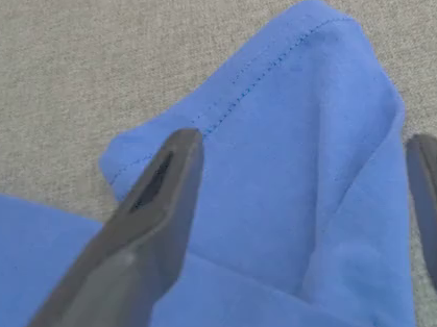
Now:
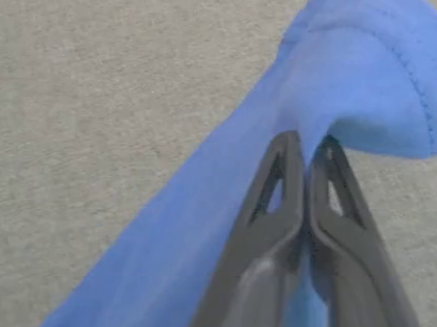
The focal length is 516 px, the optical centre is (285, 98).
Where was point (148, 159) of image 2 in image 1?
out of view
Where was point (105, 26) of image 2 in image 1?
out of view
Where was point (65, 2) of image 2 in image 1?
out of view
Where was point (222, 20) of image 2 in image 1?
out of view
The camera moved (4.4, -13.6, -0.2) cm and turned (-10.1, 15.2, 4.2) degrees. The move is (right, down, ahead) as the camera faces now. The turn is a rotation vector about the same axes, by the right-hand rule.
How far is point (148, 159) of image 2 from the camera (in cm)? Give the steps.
Same point in image 1: out of view, so can't triangulate
Depth ≈ 20.6 cm
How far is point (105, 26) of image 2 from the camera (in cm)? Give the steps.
Same point in image 1: out of view, so can't triangulate
Depth ≈ 23.7 cm
